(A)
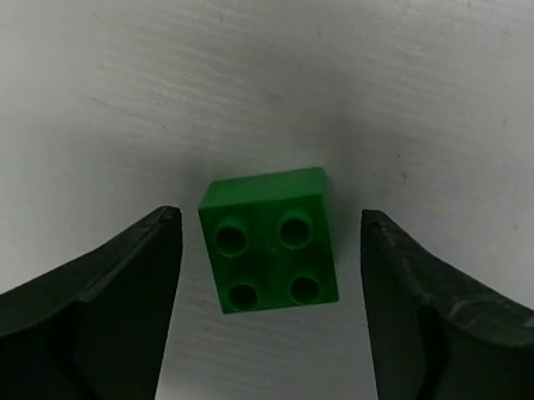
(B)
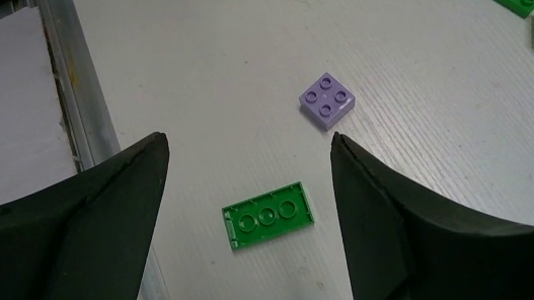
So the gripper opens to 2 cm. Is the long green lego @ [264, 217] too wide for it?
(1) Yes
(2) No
(1) Yes
